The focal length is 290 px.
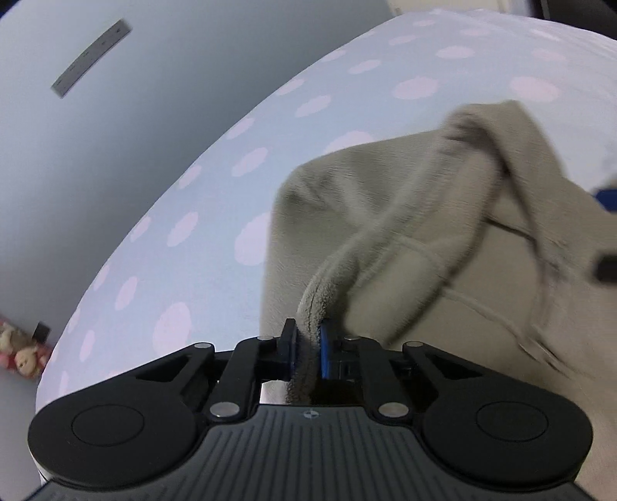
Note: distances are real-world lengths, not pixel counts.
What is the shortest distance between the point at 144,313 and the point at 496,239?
1.276 ft

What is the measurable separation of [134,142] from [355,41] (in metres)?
0.754

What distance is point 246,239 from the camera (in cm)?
30.2

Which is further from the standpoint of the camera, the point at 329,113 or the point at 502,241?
the point at 329,113

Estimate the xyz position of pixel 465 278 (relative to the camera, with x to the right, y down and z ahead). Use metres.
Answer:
(0.090, 0.014, 0.147)

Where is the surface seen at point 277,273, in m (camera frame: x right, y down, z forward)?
(-0.019, 0.012, 0.173)

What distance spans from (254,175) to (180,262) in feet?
0.502

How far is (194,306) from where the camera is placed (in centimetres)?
28.4

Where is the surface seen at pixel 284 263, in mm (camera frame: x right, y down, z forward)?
(-15, 6, 173)

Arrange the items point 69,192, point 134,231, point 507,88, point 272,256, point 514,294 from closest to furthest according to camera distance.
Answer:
point 514,294 → point 272,256 → point 507,88 → point 134,231 → point 69,192

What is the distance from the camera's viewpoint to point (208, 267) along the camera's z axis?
309mm

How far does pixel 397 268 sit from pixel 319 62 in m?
0.623

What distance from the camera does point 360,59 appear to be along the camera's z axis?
0.467 meters

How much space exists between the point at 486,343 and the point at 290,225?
0.450ft

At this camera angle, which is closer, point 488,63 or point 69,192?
point 488,63

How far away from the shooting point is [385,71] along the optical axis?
0.385 meters

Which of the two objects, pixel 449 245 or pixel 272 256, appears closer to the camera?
pixel 449 245

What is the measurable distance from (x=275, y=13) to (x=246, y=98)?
31.2 centimetres

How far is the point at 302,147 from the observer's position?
0.356 m

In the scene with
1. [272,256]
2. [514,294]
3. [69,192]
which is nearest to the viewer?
[514,294]

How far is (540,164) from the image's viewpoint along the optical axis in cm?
12.3

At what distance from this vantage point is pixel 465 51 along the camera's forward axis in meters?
0.325

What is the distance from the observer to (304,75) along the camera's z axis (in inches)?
21.57
